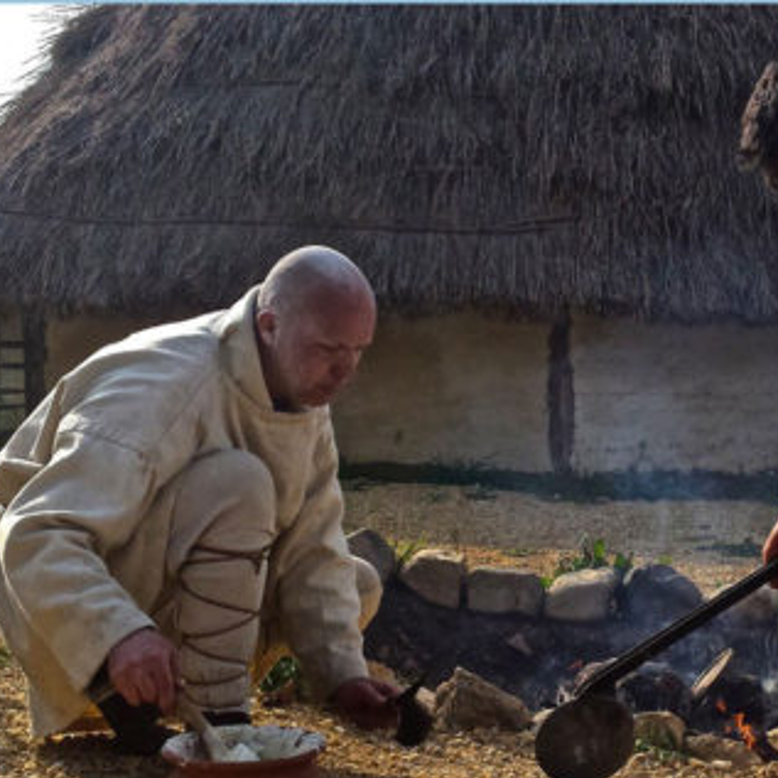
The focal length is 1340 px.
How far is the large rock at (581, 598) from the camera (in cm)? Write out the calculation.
Endpoints: (545, 594), (616, 594)
Actual span ≈ 29.7 cm
Apparent span = 616 - 545 = 71 px
Distance from the camera = focal length · actual span / apparent span = 1340 · 29.7 / 71 = 560.5 cm
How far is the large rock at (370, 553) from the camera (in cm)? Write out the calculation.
Endpoints: (352, 531), (395, 573)
Actual span ≈ 25.5 cm
Apparent span = √((395 - 352)² + (573 - 531)²) = 60 px
Distance from the camera = focal length · actual span / apparent span = 1340 · 25.5 / 60 = 569.5 cm
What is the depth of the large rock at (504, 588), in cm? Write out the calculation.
Endpoints: (464, 585), (544, 592)
Actual span ≈ 33.8 cm
Apparent span = √((544 - 464)² + (592 - 585)²) = 80 px
Distance from the camera = focal length · actual span / apparent span = 1340 · 33.8 / 80 = 566.1 cm
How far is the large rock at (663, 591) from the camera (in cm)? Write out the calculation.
Endpoints: (621, 594), (704, 595)
Actual span ≈ 34.6 cm
Apparent span = √((704 - 621)² + (595 - 594)²) = 83 px
Distance from the camera = focal length · actual span / apparent span = 1340 · 34.6 / 83 = 558.6 cm
